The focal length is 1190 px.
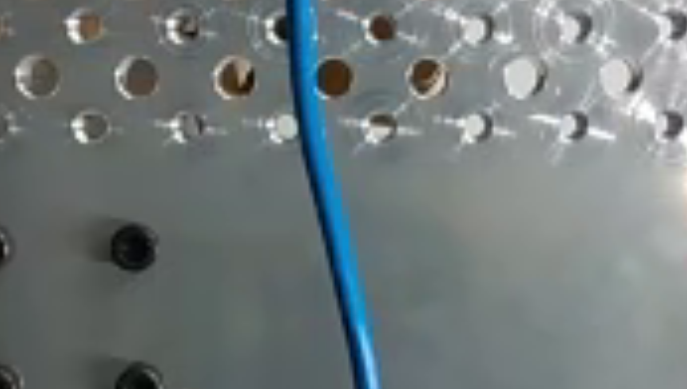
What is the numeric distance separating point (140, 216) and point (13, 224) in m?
0.026

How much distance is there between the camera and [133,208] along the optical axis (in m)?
0.253

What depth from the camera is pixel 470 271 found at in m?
0.255

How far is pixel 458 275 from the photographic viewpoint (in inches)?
10.03

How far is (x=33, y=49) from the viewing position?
25.1 cm

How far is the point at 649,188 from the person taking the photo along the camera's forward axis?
253mm

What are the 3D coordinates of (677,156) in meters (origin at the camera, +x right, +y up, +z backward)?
(0.070, 0.008, -0.253)

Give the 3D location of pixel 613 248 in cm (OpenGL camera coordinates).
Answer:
(5.8, -1.1, -25.4)

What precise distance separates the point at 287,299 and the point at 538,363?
2.21 inches

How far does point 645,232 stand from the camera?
254mm

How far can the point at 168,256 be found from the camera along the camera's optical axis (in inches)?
10.01

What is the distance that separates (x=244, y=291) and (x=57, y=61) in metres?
0.060

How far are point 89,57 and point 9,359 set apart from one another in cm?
6.6

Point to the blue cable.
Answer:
[327,180]

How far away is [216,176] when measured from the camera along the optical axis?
9.95 inches
